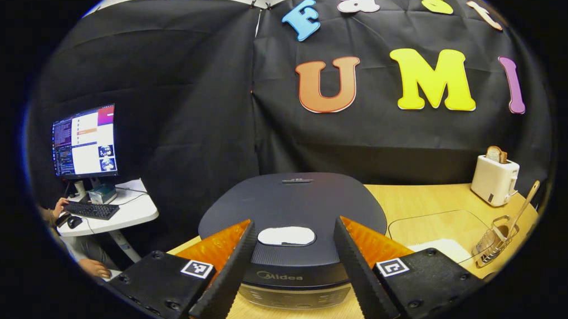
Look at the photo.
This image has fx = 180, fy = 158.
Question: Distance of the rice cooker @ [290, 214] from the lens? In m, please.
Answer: Close to 0.180 m.

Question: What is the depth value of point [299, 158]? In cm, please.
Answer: Close to 81.9 cm.

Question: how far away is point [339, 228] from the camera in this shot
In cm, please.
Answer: I'd estimate 13.2 cm.

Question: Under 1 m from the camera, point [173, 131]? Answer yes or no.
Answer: yes

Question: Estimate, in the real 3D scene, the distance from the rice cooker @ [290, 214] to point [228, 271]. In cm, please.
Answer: I'd say 11.0 cm.

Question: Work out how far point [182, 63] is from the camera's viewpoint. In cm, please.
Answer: About 63.8 cm.

